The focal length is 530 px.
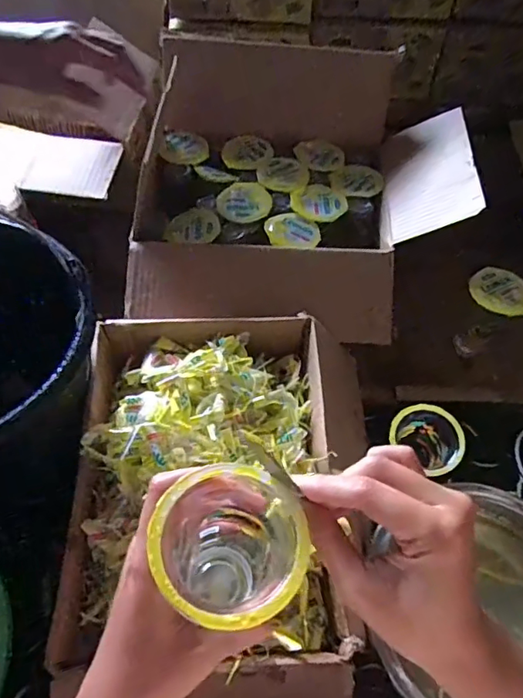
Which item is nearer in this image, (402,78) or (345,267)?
(345,267)

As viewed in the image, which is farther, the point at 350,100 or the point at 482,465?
the point at 350,100

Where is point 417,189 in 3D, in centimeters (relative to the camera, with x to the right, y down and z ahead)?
(20.7, -21.1, 69.9)

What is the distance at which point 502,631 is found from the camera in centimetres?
25.7

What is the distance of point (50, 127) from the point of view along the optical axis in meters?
0.940

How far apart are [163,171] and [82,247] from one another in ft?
0.511

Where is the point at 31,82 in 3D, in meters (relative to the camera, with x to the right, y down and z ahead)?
(-0.390, -0.452, 0.895)

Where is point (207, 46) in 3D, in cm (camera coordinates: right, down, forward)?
(-7.6, -43.0, 75.2)

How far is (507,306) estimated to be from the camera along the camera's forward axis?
63.0cm

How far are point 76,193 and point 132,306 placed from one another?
0.661 ft

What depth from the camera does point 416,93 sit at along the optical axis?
0.973 m

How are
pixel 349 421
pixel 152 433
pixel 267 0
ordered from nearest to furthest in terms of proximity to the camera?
pixel 152 433
pixel 349 421
pixel 267 0

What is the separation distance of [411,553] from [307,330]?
384 millimetres

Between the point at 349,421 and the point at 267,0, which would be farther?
the point at 267,0

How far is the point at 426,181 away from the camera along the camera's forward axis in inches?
27.43

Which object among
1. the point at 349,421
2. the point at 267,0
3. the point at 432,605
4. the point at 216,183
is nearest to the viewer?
the point at 432,605

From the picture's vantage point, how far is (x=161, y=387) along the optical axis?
0.549m

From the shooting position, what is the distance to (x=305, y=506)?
0.839 feet

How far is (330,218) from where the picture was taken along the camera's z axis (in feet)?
2.315

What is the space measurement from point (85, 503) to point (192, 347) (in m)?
0.214

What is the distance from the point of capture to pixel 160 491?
25.6 cm

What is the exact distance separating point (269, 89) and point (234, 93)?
0.052 metres

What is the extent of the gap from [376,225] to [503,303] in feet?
0.643
